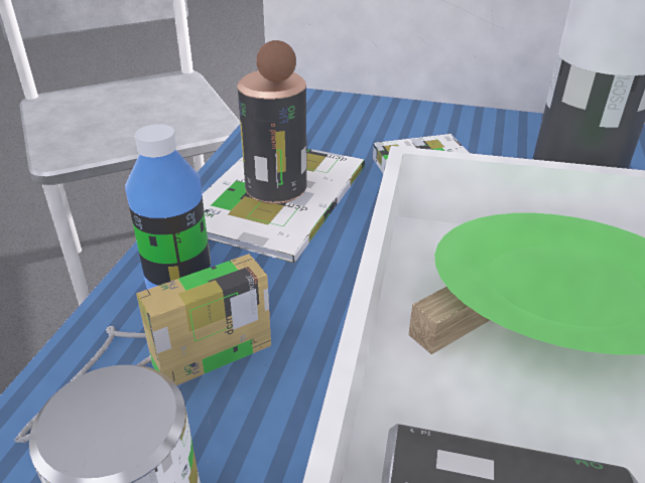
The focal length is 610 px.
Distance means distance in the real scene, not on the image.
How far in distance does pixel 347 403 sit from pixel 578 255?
0.906 ft

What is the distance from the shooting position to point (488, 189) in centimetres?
58.4

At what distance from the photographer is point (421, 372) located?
455mm

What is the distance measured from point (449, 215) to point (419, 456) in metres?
0.316

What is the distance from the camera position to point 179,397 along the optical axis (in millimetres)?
302

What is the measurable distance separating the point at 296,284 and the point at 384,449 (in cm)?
18.1

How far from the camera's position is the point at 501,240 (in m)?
0.527

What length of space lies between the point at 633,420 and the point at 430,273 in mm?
194

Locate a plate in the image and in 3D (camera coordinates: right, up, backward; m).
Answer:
(577, 284), at (0.196, -0.033, -0.477)

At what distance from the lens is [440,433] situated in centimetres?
35.7

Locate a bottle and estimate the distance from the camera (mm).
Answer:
(166, 208), 465 mm

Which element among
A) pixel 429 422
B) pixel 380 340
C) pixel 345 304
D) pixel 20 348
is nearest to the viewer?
pixel 429 422

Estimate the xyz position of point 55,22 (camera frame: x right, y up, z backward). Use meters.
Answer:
(-0.603, 0.496, -1.347)

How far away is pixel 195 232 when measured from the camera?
1.616 ft

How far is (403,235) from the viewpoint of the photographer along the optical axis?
595 mm

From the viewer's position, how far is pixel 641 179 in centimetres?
54.8

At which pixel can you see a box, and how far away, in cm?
(207, 319), 42.5 cm

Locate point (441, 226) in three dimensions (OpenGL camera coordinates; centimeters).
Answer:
(11.8, 1.4, -60.8)

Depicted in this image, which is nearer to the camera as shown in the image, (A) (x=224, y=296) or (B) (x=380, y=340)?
(A) (x=224, y=296)

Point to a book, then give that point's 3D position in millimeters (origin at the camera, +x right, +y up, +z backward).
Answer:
(280, 219), at (-42, 22, -604)
